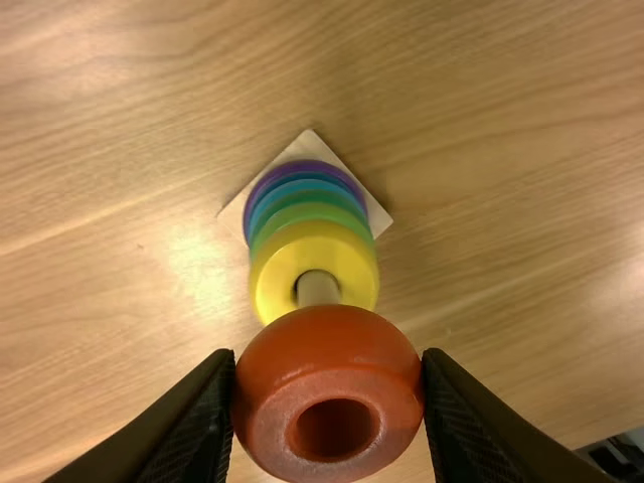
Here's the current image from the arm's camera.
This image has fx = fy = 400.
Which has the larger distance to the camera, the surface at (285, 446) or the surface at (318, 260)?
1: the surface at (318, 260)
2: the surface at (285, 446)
1

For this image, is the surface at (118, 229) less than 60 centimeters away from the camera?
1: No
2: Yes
2

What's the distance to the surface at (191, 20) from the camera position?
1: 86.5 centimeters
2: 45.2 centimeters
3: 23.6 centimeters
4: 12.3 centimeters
3

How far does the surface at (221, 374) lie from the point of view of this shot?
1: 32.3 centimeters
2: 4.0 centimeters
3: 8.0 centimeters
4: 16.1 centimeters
3

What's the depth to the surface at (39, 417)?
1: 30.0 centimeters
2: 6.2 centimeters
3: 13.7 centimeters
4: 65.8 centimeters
1

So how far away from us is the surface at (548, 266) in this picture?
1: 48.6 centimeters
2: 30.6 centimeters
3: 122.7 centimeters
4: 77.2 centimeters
2

